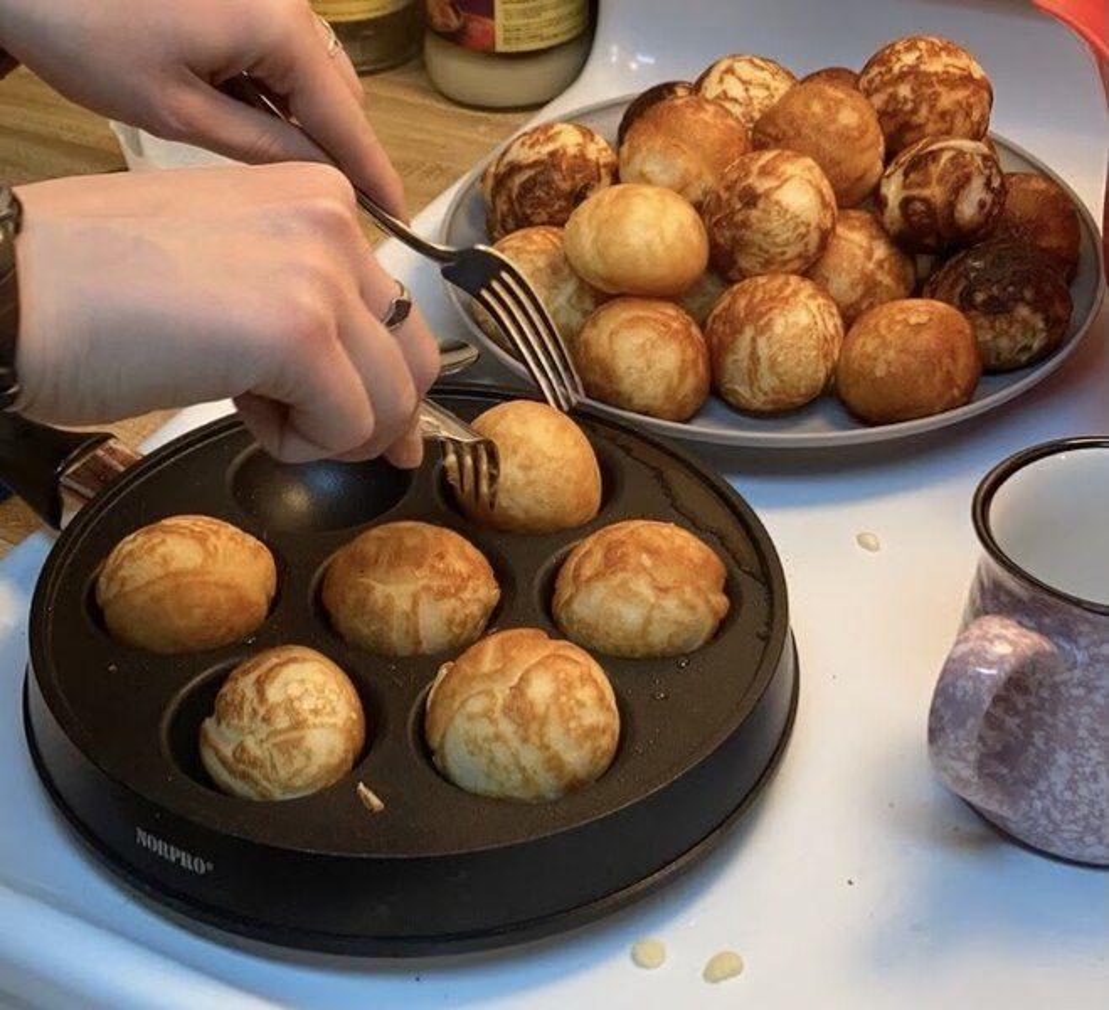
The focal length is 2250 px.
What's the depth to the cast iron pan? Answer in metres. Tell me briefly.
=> About 0.599m from the camera.
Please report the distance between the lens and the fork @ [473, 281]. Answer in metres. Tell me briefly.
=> Roughly 0.739m from the viewpoint.
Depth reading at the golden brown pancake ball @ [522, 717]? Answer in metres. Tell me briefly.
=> It's about 0.610m away.
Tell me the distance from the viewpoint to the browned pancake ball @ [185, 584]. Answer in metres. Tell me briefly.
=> That's 0.651m.
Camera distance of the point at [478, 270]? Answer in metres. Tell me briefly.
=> Roughly 0.737m.
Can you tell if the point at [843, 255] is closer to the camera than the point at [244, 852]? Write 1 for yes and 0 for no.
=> 0
